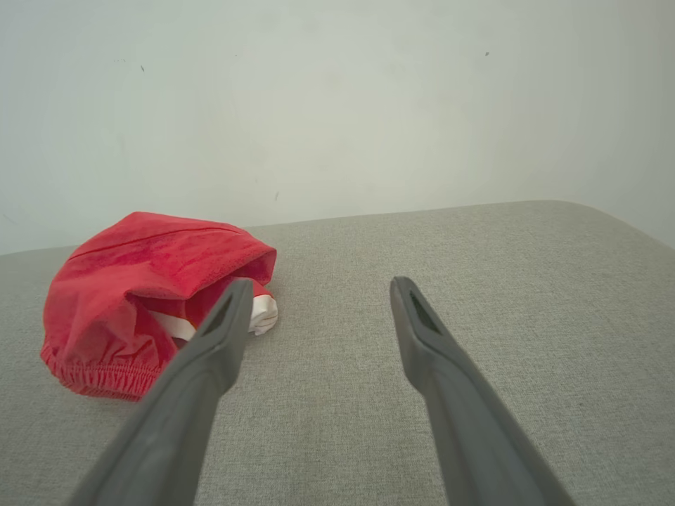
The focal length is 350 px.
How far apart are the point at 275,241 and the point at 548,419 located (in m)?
0.341

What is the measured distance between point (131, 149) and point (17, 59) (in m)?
0.241

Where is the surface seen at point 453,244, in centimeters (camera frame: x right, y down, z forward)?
(12.9, -1.0, 38.8)

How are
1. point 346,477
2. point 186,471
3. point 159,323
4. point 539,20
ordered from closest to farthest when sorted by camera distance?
point 186,471 < point 346,477 < point 159,323 < point 539,20

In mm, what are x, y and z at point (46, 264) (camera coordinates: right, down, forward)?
(-407, 16, 468)

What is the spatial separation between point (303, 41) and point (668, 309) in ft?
1.936

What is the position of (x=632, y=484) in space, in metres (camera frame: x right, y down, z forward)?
(0.154, 0.121, 0.166)

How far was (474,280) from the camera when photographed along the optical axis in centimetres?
32.0

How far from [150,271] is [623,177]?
0.782 metres

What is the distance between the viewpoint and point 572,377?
220 millimetres

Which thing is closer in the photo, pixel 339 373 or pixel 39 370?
pixel 339 373

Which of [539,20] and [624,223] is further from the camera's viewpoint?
[539,20]

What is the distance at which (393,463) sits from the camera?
187 mm

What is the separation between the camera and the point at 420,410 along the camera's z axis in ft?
0.696

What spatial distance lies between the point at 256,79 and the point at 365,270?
434 millimetres

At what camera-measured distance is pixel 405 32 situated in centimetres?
56.8

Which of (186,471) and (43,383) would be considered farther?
(43,383)

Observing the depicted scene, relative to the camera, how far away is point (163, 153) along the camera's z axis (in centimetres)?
66.0

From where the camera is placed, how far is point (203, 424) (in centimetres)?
7.0

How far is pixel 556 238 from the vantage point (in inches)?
15.18

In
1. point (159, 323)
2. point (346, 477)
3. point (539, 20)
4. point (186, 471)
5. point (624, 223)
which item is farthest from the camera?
point (539, 20)

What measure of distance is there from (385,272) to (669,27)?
638 millimetres

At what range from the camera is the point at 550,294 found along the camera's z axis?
0.293 meters
